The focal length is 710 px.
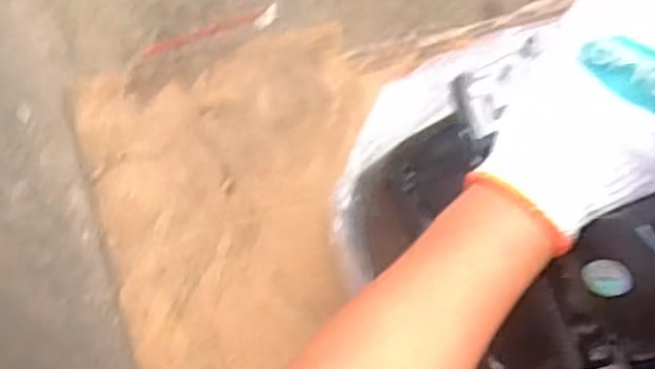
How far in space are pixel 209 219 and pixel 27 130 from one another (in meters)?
0.178

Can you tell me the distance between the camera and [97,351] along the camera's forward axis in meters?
0.610

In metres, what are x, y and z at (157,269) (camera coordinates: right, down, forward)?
(-0.148, 0.076, 0.622)

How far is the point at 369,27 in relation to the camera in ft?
2.205

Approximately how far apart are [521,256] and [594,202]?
0.156ft

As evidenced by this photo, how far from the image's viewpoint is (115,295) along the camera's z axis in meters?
0.615

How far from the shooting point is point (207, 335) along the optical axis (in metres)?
0.615

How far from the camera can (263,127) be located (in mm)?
652

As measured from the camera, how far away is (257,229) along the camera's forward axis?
639 mm

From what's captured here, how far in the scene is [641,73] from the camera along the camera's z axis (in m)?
0.343

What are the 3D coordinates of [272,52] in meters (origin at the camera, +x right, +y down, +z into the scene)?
(-0.050, -0.119, 0.666)

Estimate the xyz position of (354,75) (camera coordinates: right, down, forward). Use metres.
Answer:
(0.026, -0.098, 0.662)

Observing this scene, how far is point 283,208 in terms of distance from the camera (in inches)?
25.32

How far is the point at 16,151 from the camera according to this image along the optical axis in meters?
0.637
